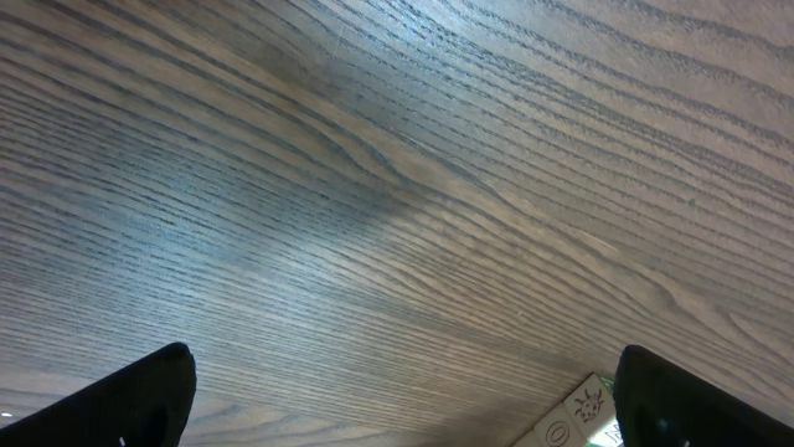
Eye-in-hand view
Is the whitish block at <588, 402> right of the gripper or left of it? Right.
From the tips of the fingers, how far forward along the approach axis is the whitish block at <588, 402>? 10.8cm.
